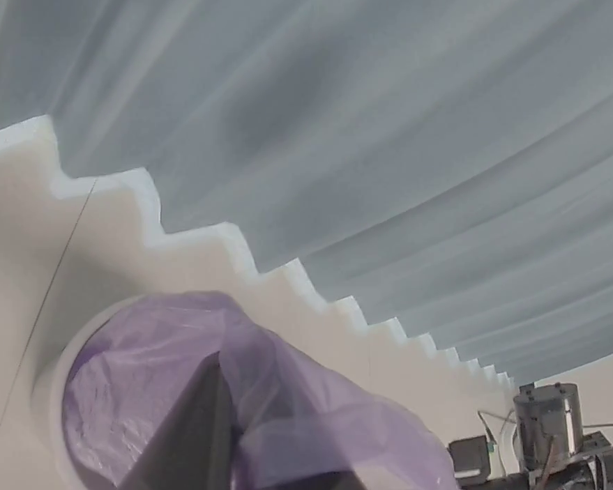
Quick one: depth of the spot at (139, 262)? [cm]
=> Somewhere near 58.5 cm.
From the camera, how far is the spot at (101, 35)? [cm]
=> That's 36.7 cm.
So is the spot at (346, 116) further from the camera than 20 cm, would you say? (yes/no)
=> Yes.
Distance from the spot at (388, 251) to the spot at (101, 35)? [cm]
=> My estimate is 65.2 cm.
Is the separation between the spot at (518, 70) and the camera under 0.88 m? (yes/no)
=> Yes.
